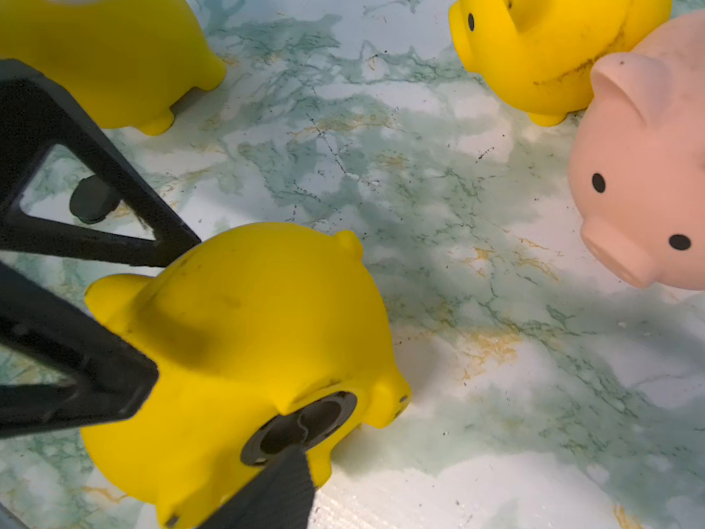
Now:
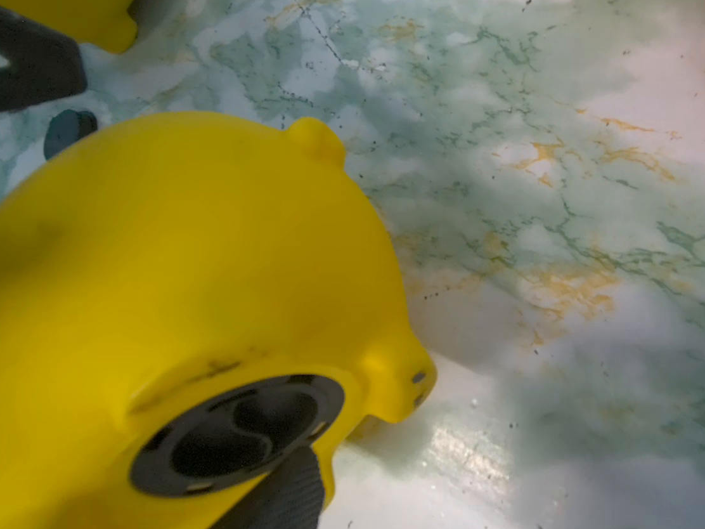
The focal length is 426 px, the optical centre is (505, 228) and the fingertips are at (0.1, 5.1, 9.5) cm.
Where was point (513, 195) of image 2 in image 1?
[459, 280]
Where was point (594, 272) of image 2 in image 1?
[506, 334]
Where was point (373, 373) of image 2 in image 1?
[378, 394]
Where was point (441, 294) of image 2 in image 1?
[404, 342]
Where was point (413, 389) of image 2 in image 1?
[398, 406]
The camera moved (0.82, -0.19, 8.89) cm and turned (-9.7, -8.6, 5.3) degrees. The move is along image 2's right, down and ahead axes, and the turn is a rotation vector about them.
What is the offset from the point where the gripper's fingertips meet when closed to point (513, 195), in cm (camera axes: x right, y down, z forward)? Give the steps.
Same point in image 1: (459, 280)
Lens distortion: small, but non-square pixels can throw off triangulation
Estimated depth ≈ 15.9 cm
Right of the camera = (x - centre x) · depth / focal length = (513 - 505) · 15.9 / 426 = 0.3 cm
Down from the camera = (y - centre y) · depth / focal length = (195 - 228) · 15.9 / 426 = -1.2 cm
From the fingertips = (right, down, depth) - fingertips = (0.3, -1.2, 15.9) - (0.1, 5.1, 9.5) = (0.2, -6.3, 6.4) cm
Between the fingers? no
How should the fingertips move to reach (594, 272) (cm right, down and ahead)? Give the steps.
Same point in image 1: (506, 334)
Lens distortion: small, but non-square pixels can throw off triangulation
Estimated depth ≈ 14.5 cm
Right of the camera = (x - centre x) · depth / focal length = (594 - 505) · 14.5 / 426 = 3.0 cm
Down from the camera = (y - centre y) · depth / focal length = (272 - 228) · 14.5 / 426 = 1.5 cm
From the fingertips = (right, down, depth) - fingertips = (3.0, 1.5, 14.5) - (0.1, 5.1, 9.5) = (2.9, -3.6, 5.0) cm
Between the fingers? no
